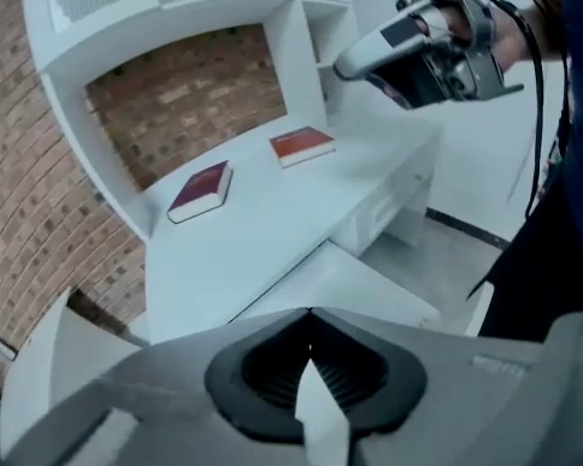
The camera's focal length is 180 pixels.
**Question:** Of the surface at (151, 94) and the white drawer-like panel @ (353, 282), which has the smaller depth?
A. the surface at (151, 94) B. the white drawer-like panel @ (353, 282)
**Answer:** B.

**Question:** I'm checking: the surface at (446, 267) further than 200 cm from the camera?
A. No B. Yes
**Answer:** A.

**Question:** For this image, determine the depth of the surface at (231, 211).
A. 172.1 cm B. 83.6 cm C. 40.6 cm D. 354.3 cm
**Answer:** C.

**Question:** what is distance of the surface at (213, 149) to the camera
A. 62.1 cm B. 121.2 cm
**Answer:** A.

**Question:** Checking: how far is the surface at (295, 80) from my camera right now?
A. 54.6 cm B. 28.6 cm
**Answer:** A.

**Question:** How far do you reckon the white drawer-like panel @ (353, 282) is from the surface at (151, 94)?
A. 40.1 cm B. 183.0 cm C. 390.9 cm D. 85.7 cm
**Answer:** D.

